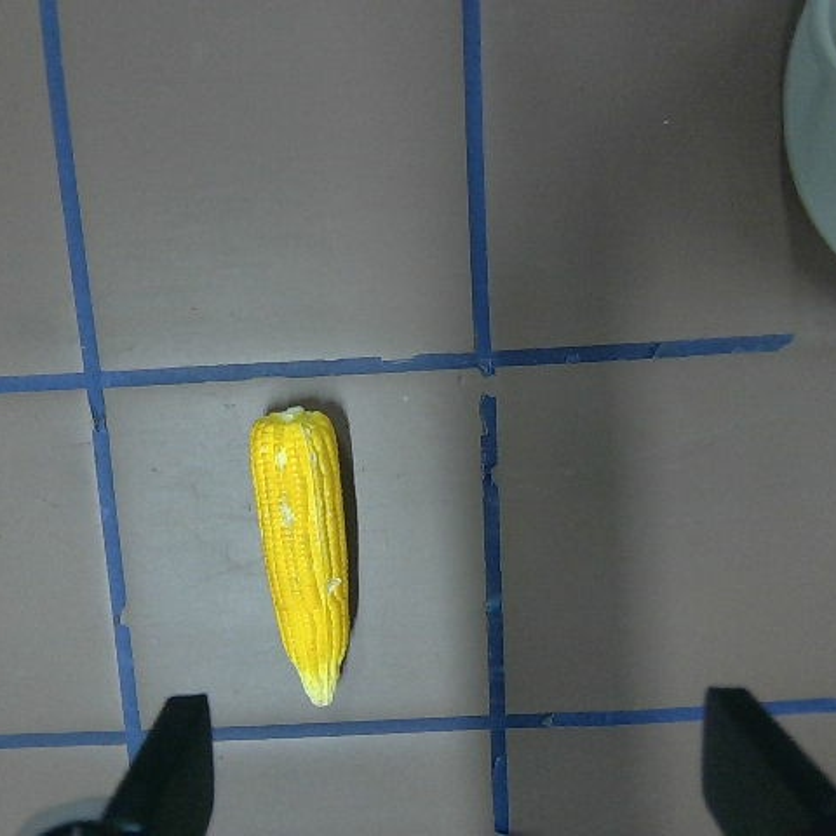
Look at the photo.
Judging from the image, the corn at x=296, y=471 is about 0.19 m long.
Side to side, the width of the corn at x=296, y=471 is about 0.05 m.
The distance between the lens and the corn at x=296, y=471 is 0.45 m.
